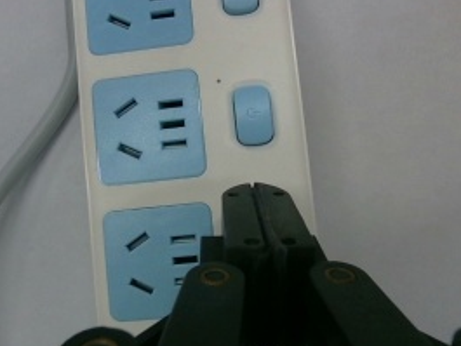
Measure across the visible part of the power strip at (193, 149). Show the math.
Actual size ~ 7.0 cm
Edges: (86, 158), (304, 140)
Size in the image = sqrt((304 - 86)**2 + (158 - 140)**2) = 219 px
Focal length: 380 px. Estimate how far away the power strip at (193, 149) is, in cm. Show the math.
Depth = focal length * actual size / size in the image = 380 * 7.0 / 219 = 12.1 cm
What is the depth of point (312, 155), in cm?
14.5
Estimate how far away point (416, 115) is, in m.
0.14
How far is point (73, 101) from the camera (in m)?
0.15
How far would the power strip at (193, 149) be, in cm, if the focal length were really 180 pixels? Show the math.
Depth = focal length * actual size / size in the image = 180 * 7.0 / 219 = 5.8 cm
